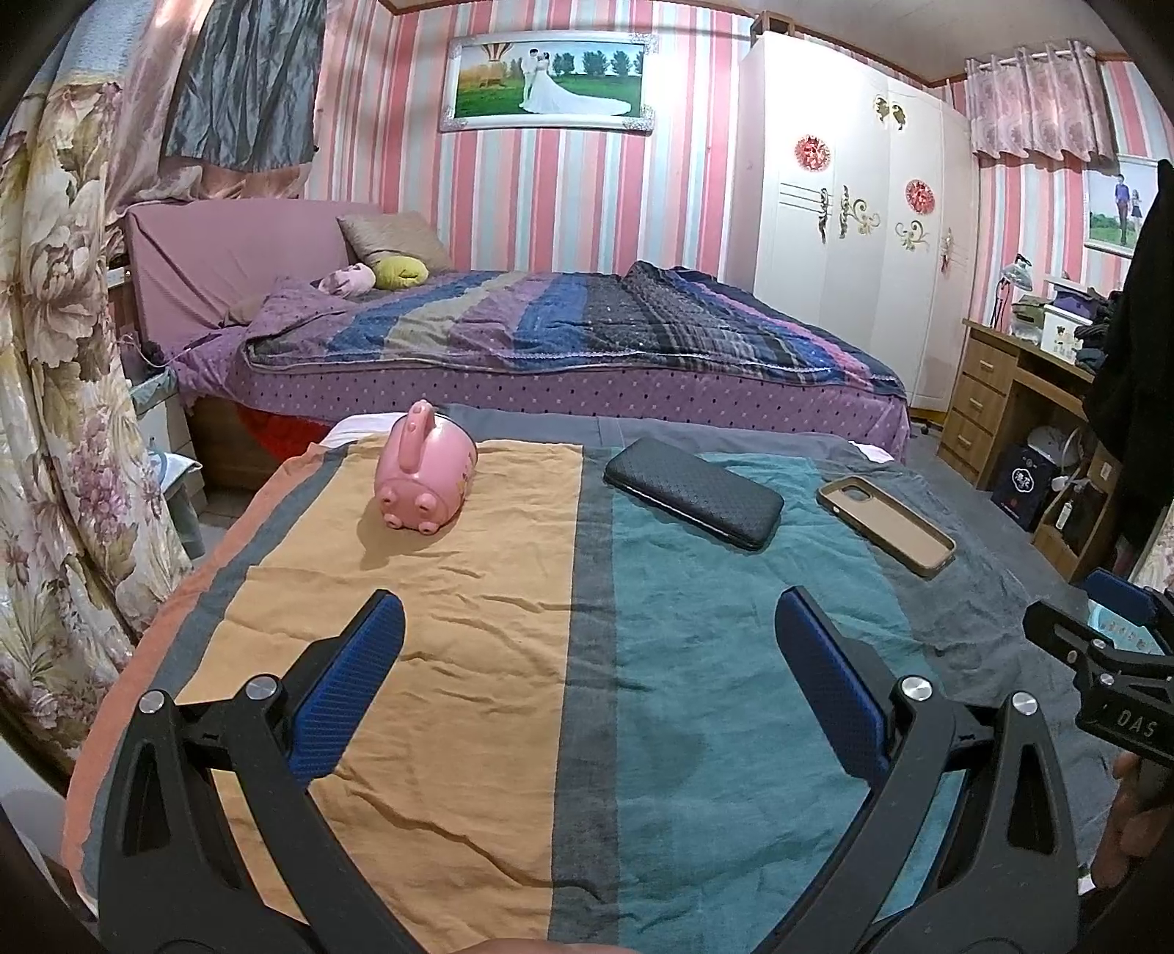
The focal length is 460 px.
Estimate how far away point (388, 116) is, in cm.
210.2
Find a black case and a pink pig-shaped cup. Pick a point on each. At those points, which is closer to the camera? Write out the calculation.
Black case: pixel (698, 492), depth ~ 37.7 cm
Pink pig-shaped cup: pixel (430, 459), depth ~ 31.1 cm
Comparison: 31.1 < 37.7
Answer: pink pig-shaped cup
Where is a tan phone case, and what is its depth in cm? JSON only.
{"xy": [858, 501], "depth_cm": 39.6}
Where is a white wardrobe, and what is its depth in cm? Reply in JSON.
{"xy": [853, 227], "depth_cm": 186.6}
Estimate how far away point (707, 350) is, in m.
0.941
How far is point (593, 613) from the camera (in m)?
0.273
